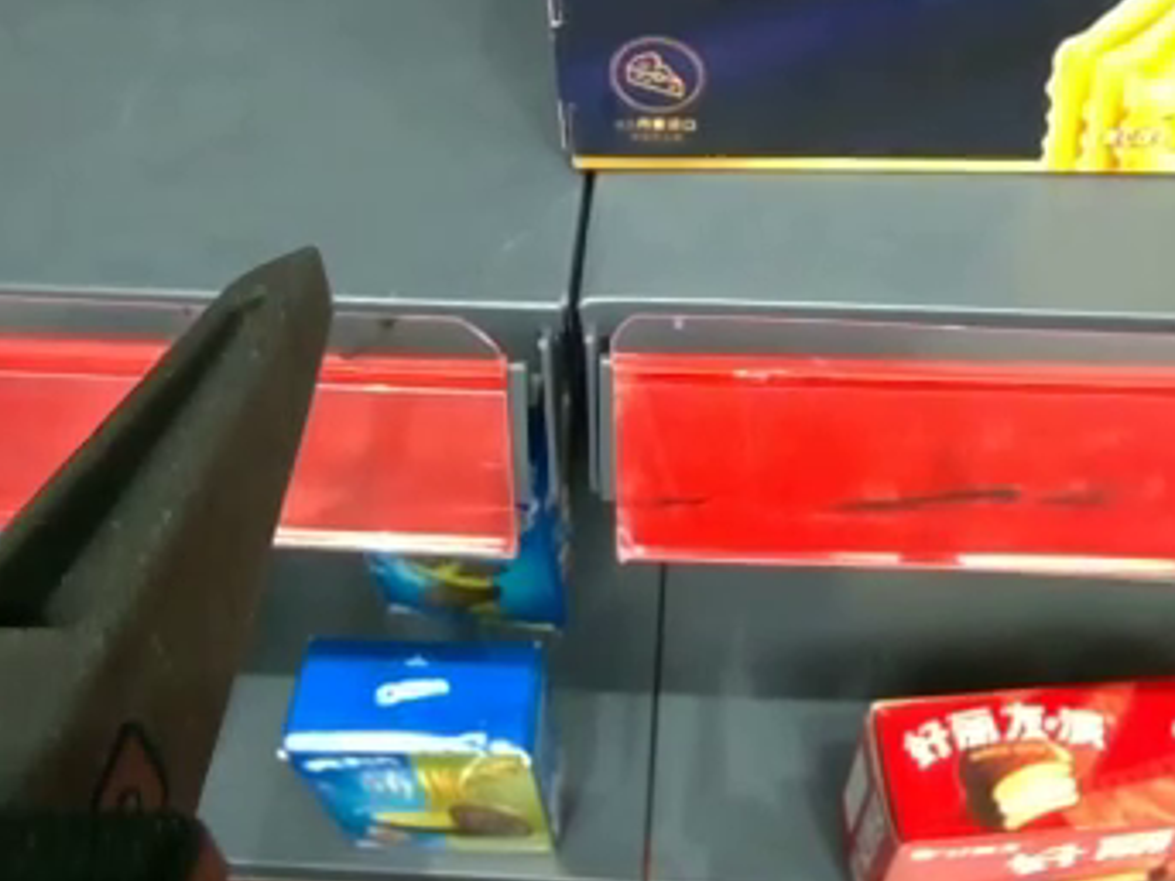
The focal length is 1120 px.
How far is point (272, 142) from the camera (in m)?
0.23
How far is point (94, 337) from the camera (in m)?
0.20
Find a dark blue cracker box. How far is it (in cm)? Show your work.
Pixel: (412, 738)
Endpoints: (286, 743), (549, 749)
Size in pixels = sqrt((549 - 286)^2 + (749 - 743)^2) = 263 px
Actual size: about 10.4 cm
Depth = focal length * actual size / size in pixels = 1120 * 10.4 / 263 = 44.3 cm
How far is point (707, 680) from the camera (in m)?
0.58
